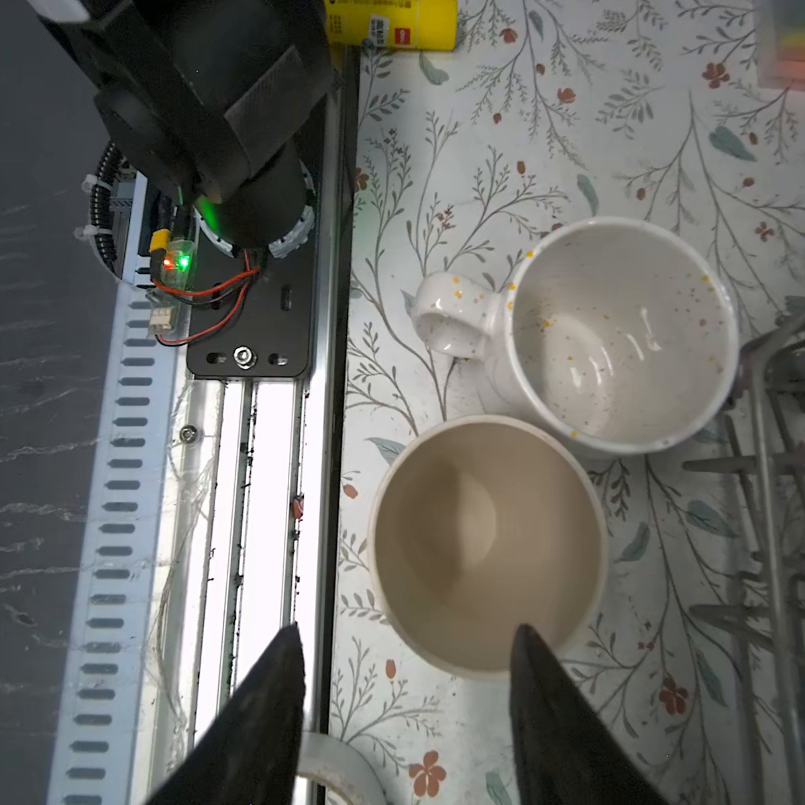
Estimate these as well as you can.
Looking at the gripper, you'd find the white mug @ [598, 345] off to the right in this shot.
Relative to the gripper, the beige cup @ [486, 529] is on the right.
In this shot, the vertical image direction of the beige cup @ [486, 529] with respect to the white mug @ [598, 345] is down.
